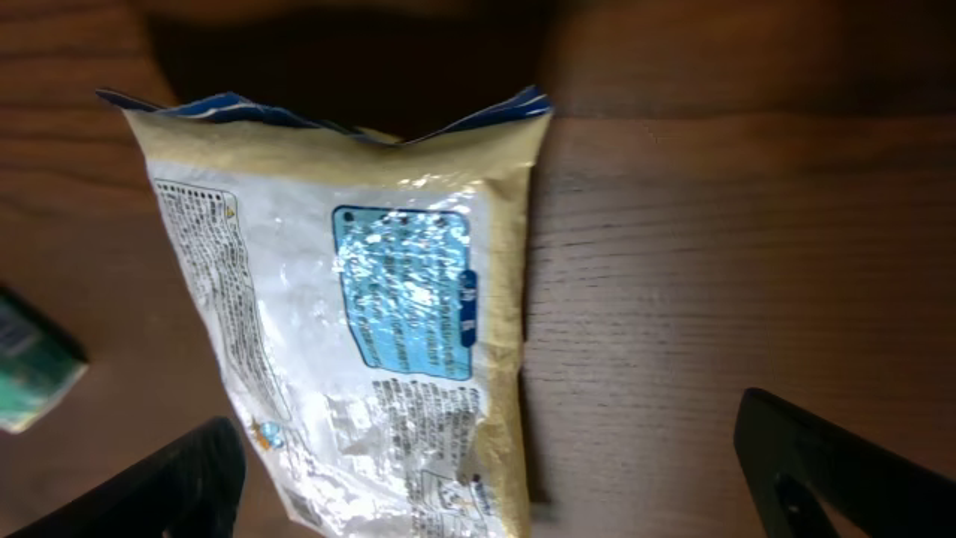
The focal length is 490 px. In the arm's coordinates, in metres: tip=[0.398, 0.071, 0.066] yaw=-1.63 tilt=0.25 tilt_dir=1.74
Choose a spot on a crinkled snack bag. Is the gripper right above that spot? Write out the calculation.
Crinkled snack bag: pixel (347, 230)
Where the gripper would land: (515, 316)
Gap right in the image ≈ -0.043 m
Gap up in the image ≈ 0.026 m
Image right, in the arm's axes = (cos(yaw), sin(yaw)) = (cos(-1.63), sin(-1.63)) = (-0.059, -0.998)
Image up, in the arm's axes = (-sin(yaw), cos(yaw)) = (0.998, -0.059)
Move = gap right * image right + gap up * image up = -0.043 * (-0.059, -0.998) + 0.026 * (0.998, -0.059) = (0.028, 0.041) m
Target = tip + move = (0.398, 0.071) + (0.028, 0.041) = (0.426, 0.112) m
Length of the move = sqrt(0.028^2 + 0.041^2) = 0.050 m
Lined up (within 0.02 m)? 0.050 >= 0.02, so no
